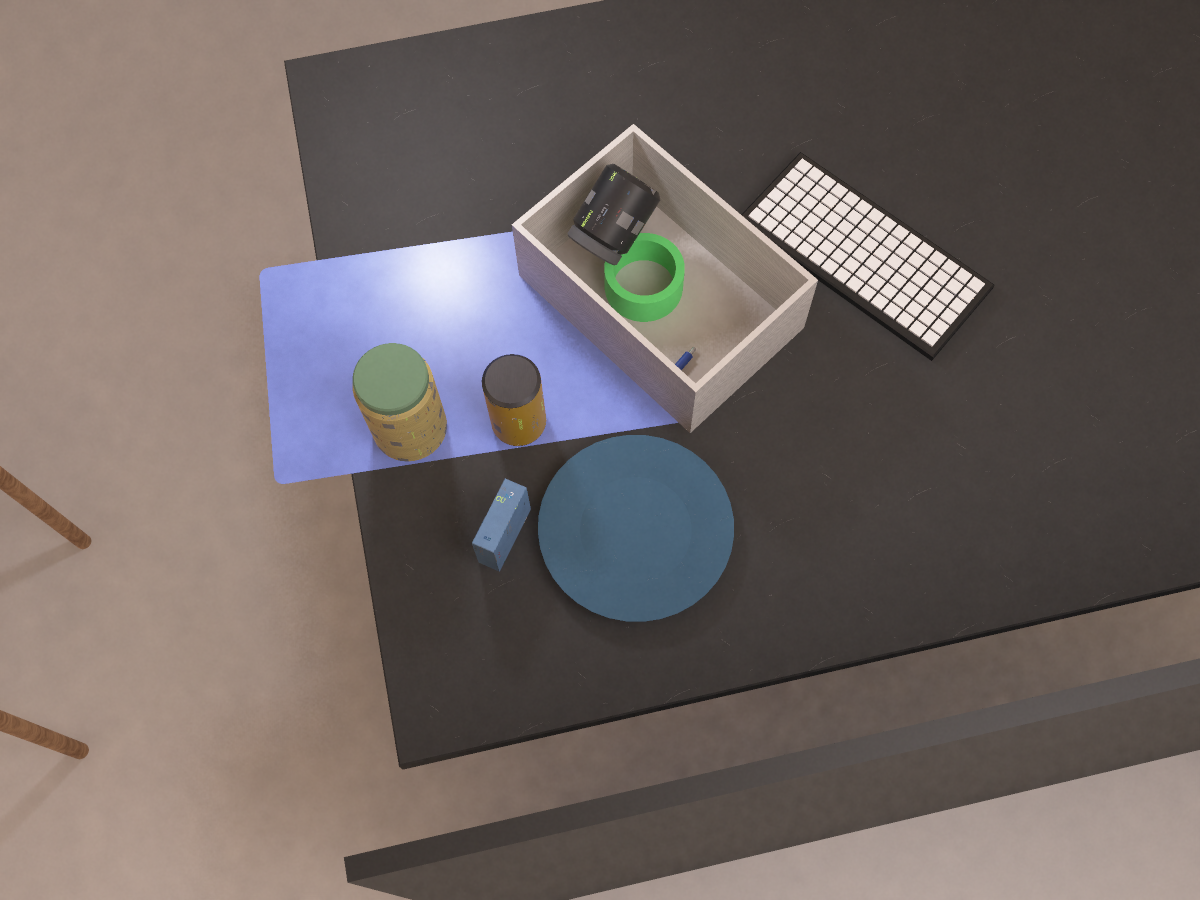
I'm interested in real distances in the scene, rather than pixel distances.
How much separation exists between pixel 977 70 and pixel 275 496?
141.8 centimetres

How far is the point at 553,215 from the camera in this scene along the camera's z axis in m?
1.54

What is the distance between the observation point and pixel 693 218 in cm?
158.4

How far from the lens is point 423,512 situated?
1498mm

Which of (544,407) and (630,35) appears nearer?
(544,407)

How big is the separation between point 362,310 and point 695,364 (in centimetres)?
41.9

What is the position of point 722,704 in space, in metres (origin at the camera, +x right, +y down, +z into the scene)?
(0.212, 0.441, 2.225)

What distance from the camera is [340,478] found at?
238.8 centimetres

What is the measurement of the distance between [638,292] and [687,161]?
20.5 centimetres

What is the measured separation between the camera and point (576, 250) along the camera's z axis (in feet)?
5.31

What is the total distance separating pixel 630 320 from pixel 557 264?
0.476ft

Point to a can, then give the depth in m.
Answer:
(514, 399), 1.415 m

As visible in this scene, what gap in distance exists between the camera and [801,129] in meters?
1.69

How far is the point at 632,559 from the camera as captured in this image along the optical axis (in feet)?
4.82

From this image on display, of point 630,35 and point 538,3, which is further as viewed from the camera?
point 538,3

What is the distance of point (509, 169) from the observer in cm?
166.8

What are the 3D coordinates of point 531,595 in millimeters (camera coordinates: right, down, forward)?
(-78, 165, 1459)

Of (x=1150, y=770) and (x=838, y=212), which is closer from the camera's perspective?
(x=838, y=212)

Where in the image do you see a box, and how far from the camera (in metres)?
[501, 525], 1.411 metres
